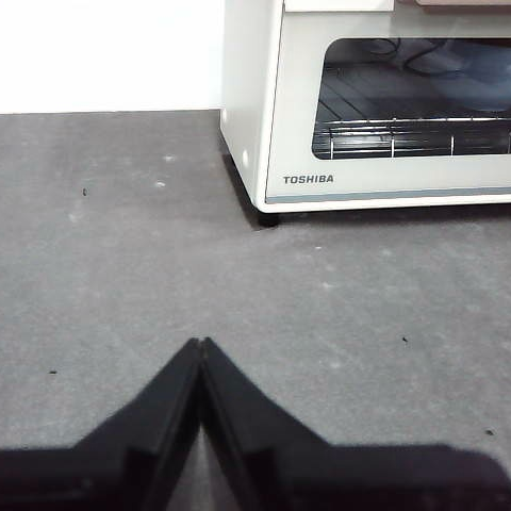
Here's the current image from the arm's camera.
How far off is the Toshiba toaster oven at 389,122 from the hand's fingertips?
32.3 cm.

